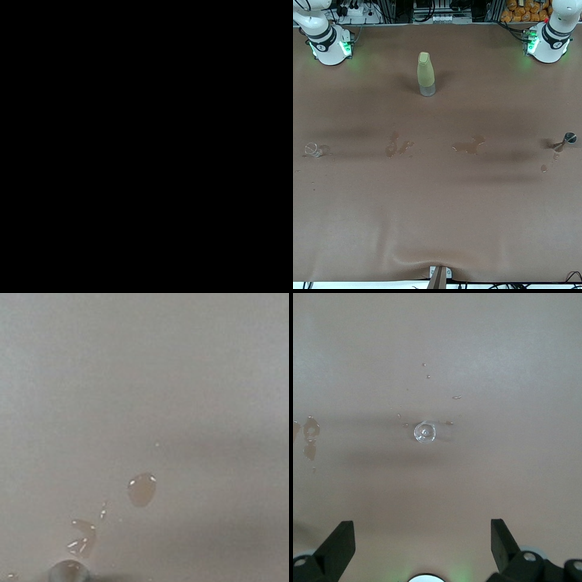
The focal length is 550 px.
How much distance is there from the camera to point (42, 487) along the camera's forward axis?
1.770 ft

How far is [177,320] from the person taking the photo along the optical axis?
0.543 m

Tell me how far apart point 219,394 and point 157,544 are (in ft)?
0.543

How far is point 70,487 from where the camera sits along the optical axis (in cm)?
54.2

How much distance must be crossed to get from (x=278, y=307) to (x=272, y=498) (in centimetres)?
19.4

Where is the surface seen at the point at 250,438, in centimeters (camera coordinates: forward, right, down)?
(55.9, 10.9, 0.1)

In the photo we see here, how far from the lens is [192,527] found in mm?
558

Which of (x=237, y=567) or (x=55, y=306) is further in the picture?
(x=237, y=567)

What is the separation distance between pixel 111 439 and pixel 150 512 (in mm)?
84

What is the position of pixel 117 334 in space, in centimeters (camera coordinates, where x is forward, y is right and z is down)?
(53.8, -2.5, -9.8)

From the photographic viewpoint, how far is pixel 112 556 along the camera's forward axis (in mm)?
551

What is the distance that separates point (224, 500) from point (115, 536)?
0.119 metres

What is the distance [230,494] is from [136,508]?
99 mm

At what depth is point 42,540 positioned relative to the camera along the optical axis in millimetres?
542

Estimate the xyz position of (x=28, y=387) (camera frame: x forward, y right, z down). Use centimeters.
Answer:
(53.2, -10.9, -4.6)

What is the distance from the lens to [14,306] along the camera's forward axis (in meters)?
0.526

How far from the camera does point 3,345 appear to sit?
20.78 inches

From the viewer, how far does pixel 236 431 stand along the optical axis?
556 mm

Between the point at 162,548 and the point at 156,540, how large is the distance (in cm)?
1.1
